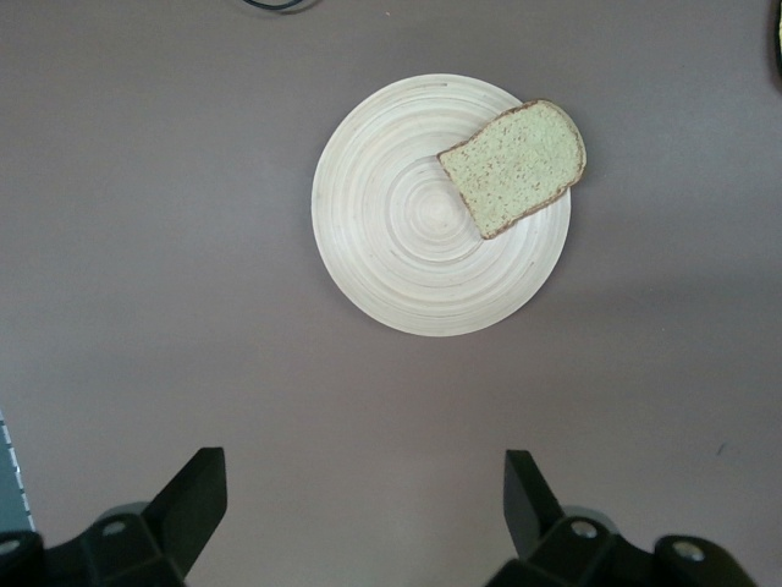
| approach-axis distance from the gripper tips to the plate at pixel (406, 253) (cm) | 44 |
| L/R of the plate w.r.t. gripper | right |
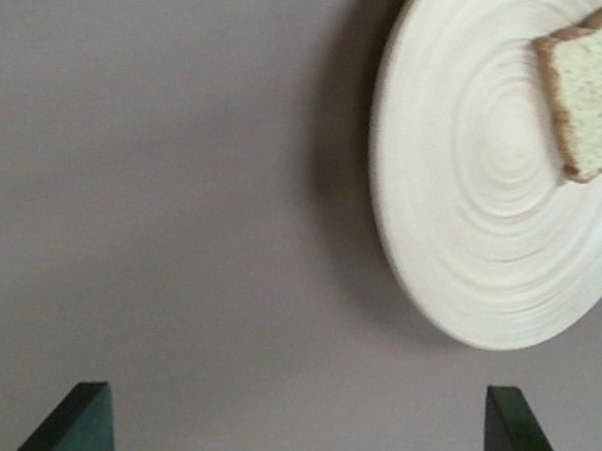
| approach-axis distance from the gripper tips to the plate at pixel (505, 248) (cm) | 31 |
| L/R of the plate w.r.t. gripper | right |
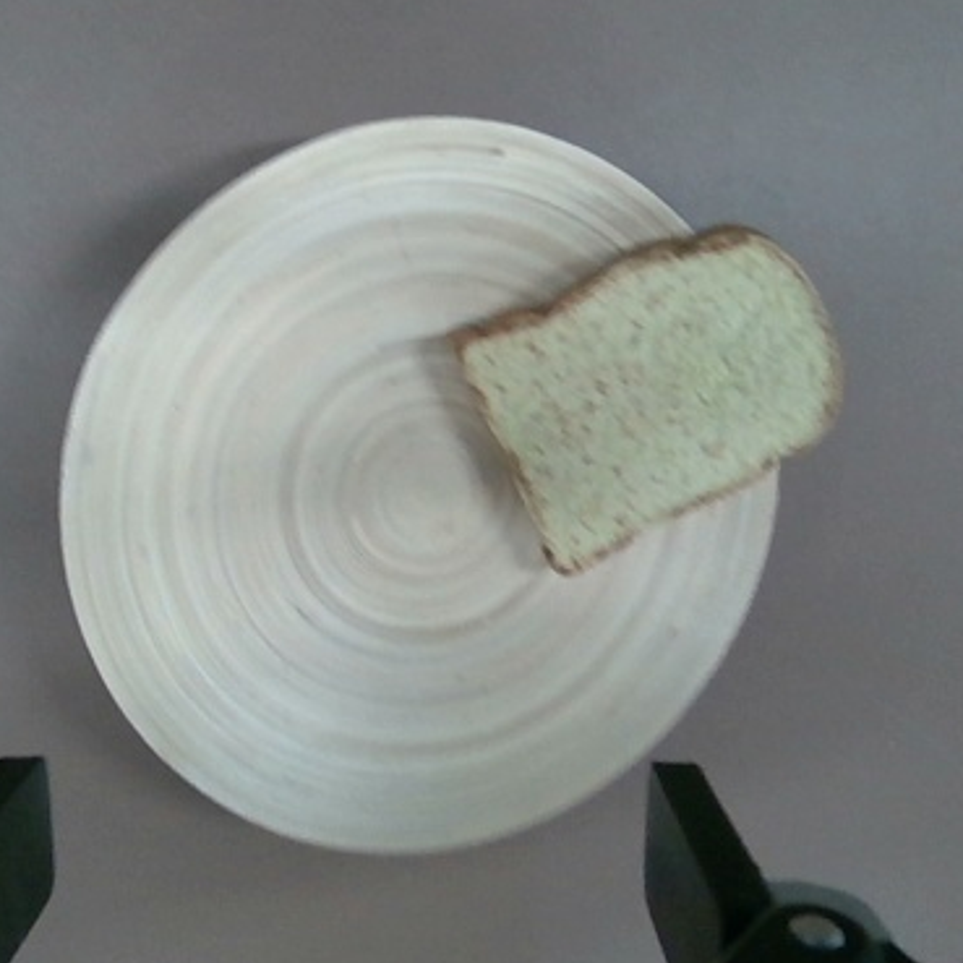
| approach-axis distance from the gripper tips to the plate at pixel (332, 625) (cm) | 26 |
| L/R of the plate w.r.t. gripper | left |
